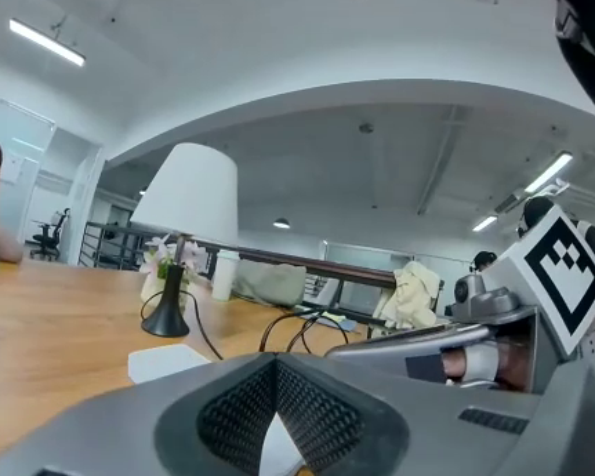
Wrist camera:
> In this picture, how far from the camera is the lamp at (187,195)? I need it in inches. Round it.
12 in.
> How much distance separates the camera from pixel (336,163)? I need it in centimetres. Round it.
416 cm.
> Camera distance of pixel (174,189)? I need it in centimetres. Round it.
30 cm.
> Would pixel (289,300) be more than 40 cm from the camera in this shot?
Yes.
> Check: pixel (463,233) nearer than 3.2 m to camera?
No.
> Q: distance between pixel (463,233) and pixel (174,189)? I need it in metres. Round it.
6.75 m.
